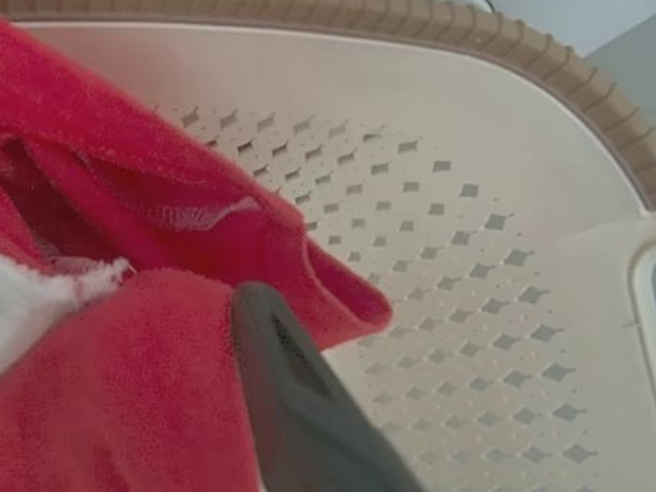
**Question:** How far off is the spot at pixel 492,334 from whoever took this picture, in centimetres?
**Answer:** 29.1 centimetres.

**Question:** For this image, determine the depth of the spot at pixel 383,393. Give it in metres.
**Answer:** 0.326 metres.

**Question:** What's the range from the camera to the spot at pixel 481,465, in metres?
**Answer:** 0.287 metres.

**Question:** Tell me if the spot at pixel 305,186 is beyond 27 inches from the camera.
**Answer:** No.

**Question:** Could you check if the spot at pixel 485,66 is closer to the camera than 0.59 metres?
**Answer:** Yes.

